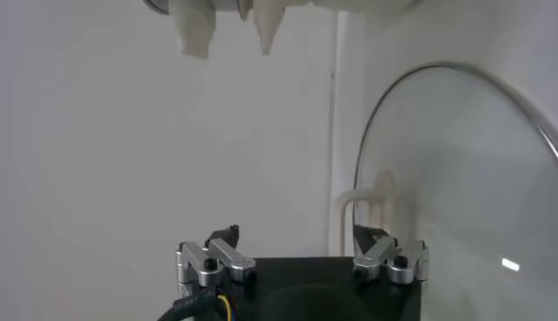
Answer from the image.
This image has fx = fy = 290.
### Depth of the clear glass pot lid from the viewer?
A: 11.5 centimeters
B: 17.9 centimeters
B

